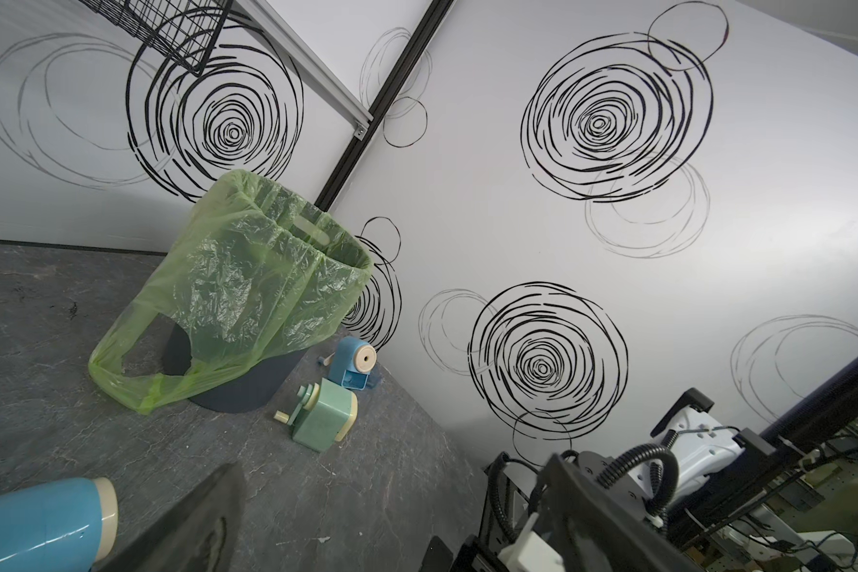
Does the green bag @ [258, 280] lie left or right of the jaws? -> left
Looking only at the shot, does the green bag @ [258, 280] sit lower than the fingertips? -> no
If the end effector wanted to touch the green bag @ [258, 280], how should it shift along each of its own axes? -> left by 5.1 inches, down by 1.8 inches, forward by 8.8 inches
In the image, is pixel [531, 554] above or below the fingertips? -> below
